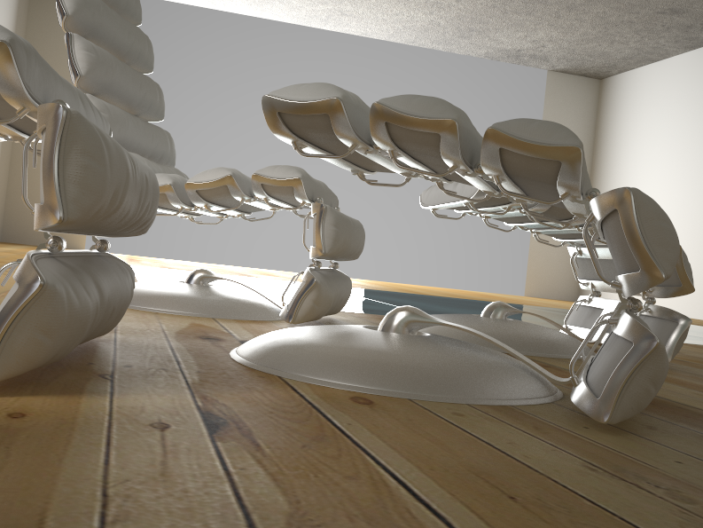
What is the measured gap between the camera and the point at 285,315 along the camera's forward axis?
6.05ft

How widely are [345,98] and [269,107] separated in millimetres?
112

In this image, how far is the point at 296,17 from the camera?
748 cm

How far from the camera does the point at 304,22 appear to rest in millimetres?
7628

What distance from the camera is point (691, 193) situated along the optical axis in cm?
721

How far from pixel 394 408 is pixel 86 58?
4.53ft

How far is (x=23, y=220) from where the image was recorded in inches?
277

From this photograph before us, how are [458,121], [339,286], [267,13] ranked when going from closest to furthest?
[458,121]
[339,286]
[267,13]

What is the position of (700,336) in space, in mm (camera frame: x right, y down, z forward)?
(1630, 338, 3774)

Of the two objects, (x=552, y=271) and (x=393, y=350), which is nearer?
(x=393, y=350)

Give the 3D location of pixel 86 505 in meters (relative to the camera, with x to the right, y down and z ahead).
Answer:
(-0.17, 0.15, 0.50)

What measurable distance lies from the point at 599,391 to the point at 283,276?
16.7 feet

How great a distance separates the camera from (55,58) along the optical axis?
278 inches

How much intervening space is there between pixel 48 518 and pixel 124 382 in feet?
1.56

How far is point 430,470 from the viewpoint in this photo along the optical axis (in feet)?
2.29

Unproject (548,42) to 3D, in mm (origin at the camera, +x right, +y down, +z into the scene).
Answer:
(1871, -2112, 7519)

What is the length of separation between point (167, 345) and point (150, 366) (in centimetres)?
24

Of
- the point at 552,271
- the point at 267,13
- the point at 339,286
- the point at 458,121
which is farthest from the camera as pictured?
the point at 552,271

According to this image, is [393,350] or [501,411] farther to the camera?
[393,350]

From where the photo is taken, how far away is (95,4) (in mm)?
2020

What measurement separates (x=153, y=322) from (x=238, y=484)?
1.11 m

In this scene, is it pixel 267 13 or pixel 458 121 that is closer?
pixel 458 121

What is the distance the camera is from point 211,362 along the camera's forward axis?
1.18 metres
